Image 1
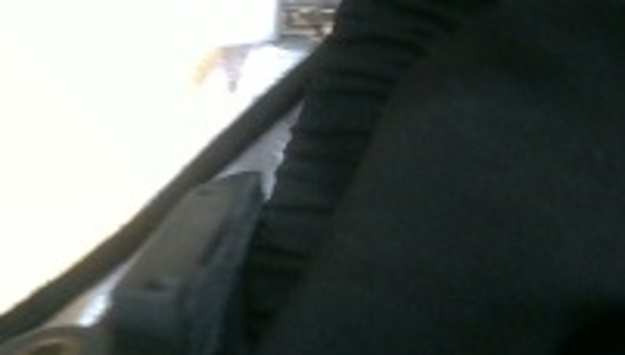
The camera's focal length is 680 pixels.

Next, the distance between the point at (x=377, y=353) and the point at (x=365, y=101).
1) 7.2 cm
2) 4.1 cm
2

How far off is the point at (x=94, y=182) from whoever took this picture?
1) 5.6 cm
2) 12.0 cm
2

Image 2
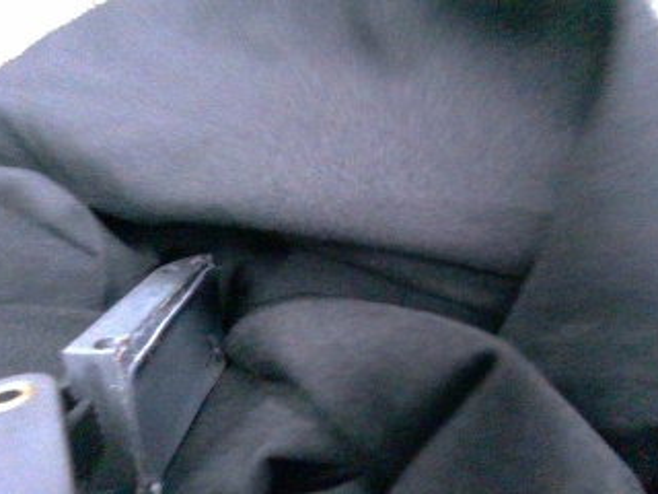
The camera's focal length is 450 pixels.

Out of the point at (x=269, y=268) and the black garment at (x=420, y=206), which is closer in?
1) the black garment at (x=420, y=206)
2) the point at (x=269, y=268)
1

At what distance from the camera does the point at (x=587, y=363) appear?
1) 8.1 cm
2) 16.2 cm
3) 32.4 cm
1

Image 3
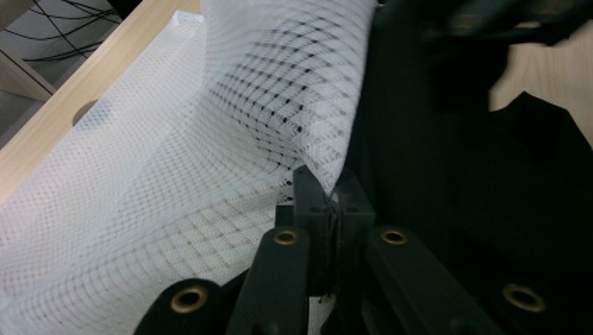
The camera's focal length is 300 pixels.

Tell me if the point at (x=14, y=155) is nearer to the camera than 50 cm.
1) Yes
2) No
1

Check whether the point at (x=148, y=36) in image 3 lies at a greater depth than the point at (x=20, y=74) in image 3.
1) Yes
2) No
2

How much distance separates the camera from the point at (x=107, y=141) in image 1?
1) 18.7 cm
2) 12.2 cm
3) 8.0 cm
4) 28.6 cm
2

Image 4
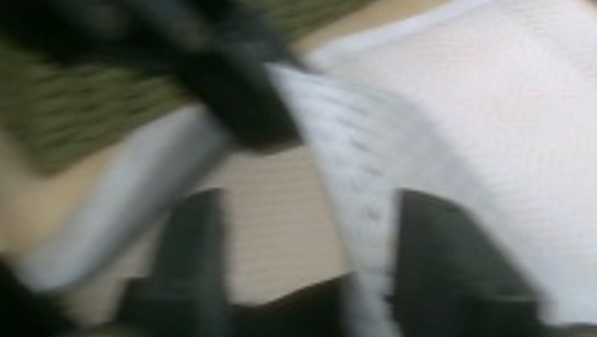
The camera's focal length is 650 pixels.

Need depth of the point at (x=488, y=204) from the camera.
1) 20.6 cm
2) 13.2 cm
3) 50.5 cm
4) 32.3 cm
4

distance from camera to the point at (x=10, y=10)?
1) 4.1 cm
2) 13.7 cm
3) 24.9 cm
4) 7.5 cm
2

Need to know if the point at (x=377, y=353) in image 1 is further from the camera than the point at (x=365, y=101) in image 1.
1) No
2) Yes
1

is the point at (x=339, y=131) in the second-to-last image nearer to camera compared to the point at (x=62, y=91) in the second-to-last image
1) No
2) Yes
2

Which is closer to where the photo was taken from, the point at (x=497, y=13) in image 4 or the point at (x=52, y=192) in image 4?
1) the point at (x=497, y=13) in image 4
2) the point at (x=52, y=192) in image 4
2

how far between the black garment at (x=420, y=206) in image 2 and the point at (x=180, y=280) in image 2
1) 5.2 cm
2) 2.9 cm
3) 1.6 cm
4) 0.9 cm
1

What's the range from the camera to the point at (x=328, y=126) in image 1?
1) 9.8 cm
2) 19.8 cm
1

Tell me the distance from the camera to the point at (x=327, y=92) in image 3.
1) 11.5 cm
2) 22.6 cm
1

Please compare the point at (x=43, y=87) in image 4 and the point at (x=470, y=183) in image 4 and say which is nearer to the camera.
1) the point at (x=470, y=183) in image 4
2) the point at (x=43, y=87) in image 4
2

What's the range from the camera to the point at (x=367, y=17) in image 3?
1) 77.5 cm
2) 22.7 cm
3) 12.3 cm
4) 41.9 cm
3

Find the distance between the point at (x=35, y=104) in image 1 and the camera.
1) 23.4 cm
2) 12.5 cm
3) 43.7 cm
2

